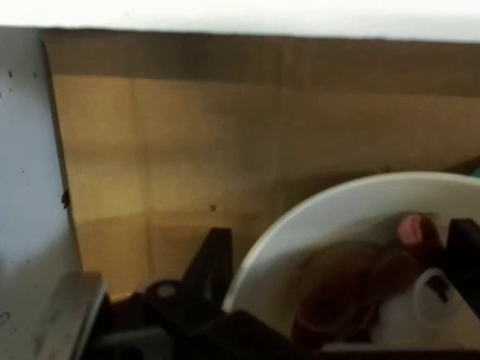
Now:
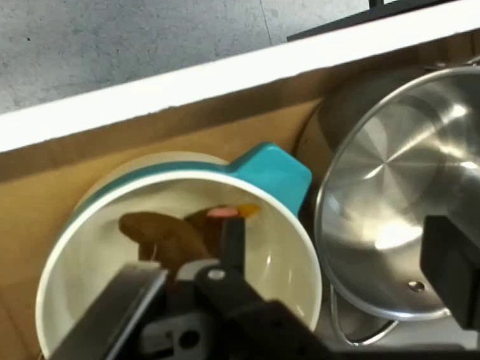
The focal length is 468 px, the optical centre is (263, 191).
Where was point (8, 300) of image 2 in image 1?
[155, 229]
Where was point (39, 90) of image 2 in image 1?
out of view
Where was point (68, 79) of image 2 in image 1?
out of view
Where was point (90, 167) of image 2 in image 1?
[319, 98]
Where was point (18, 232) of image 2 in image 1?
[198, 152]
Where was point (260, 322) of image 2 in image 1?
on the gripper
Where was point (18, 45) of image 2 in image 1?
out of view
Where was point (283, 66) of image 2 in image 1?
out of view
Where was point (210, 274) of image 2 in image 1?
on the gripper
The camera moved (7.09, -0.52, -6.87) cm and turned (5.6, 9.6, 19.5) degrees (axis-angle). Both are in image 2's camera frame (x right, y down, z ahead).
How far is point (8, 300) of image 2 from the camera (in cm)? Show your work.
Same point in image 1: (155, 229)
Lens distortion: small
Corrected for the turn = (155, 229) rotated by (-5.6, -9.6, -19.5) degrees = (96, 328)
Disparity in x = 96 - 8 = 88 px
Pixels from centre = 96 - 263 = -167 px
Depth = (focal length * move right - pixels from centre * move ahead) / disparity = (468 * 7.09 - (-167) * (-6.87)) / 88 = (3318.12 - 1147.29) / 88 = 2170.83 / 88 = 24.7 cm
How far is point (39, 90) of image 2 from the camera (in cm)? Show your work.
Same point in image 1: out of view, so can't triangulate
Depth ≈ 67.8 cm
